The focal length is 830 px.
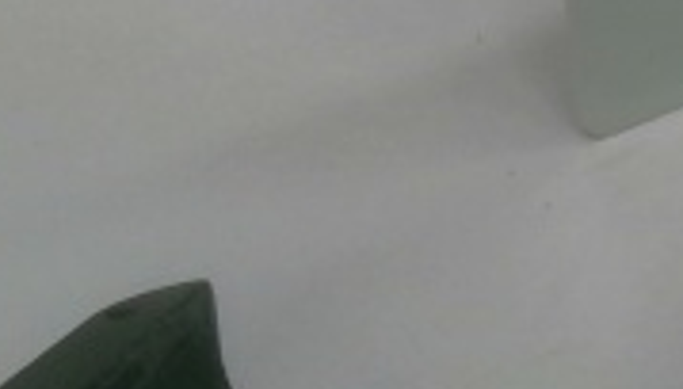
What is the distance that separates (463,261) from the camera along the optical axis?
185 millimetres

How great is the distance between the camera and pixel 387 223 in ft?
0.642

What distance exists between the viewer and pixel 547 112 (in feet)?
0.718

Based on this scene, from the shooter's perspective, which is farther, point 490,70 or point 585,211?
point 490,70

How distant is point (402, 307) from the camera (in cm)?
17.8

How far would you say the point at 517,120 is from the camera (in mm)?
217

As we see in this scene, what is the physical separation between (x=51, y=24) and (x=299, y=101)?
79mm

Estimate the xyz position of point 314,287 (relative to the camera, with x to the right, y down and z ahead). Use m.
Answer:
(-0.005, 0.020, 0.184)

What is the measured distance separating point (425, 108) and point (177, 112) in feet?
0.209

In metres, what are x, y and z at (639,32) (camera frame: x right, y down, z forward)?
(0.073, -0.040, 0.198)

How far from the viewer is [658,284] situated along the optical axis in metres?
0.176

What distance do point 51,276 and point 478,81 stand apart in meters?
0.116

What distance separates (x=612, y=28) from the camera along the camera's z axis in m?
0.195

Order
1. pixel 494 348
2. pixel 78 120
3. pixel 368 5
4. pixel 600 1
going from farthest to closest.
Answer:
pixel 368 5
pixel 78 120
pixel 600 1
pixel 494 348

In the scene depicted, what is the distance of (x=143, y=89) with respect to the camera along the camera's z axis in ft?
0.775

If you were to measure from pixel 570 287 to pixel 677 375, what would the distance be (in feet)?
0.100

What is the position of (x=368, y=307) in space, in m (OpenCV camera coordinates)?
(0.006, 0.024, 0.179)

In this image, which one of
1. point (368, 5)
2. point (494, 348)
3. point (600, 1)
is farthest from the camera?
point (368, 5)

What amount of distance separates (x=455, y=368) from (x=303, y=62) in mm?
108

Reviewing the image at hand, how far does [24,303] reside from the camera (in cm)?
18.8

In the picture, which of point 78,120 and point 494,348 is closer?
point 494,348

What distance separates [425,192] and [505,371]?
0.054 meters
